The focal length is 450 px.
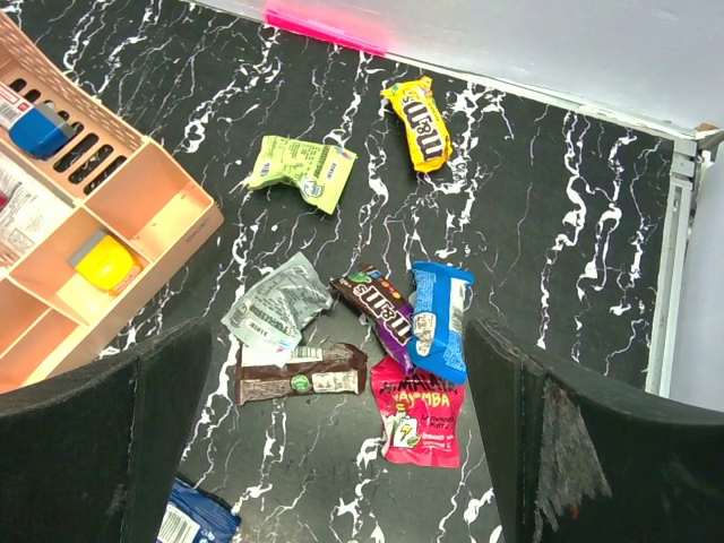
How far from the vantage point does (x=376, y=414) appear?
0.420 m

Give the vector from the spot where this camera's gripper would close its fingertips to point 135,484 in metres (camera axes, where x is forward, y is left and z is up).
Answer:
(-0.054, 0.041, -0.028)

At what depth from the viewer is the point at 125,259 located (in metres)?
0.405

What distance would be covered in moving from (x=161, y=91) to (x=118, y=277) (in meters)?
0.249

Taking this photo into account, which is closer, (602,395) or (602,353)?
(602,395)

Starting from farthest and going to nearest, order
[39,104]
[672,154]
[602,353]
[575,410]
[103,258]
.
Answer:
[672,154]
[39,104]
[602,353]
[103,258]
[575,410]

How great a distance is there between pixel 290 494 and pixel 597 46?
554 mm

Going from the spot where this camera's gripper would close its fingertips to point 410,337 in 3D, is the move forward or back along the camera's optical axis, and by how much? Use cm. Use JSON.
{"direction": "forward", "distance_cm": 25.5}

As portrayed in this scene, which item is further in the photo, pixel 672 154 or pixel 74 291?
pixel 672 154

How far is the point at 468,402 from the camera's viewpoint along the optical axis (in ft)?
1.403

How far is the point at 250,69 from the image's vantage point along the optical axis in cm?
53.3

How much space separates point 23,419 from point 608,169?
576 mm

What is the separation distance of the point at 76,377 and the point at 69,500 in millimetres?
25

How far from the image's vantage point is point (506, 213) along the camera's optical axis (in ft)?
1.602

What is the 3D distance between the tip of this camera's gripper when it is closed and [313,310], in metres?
0.285

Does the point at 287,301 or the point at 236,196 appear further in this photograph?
the point at 236,196

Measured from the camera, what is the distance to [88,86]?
1.698 ft

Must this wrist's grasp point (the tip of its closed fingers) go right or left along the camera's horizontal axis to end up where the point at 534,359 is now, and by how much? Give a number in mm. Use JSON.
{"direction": "right", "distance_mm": 48}

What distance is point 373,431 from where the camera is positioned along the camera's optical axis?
0.415 meters

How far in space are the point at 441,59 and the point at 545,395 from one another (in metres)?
0.541

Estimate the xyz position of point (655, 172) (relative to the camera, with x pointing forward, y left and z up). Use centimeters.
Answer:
(51.2, -34.0, 12.0)

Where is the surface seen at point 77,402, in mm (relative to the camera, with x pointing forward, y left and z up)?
(76, 49, -22)

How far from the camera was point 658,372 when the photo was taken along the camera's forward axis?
0.443 meters

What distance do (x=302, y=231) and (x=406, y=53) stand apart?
10.53 inches

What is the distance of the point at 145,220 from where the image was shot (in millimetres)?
460

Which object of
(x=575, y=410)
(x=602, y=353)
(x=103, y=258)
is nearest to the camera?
(x=575, y=410)

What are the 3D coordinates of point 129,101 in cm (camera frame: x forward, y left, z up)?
(51.3, 27.2, 20.3)
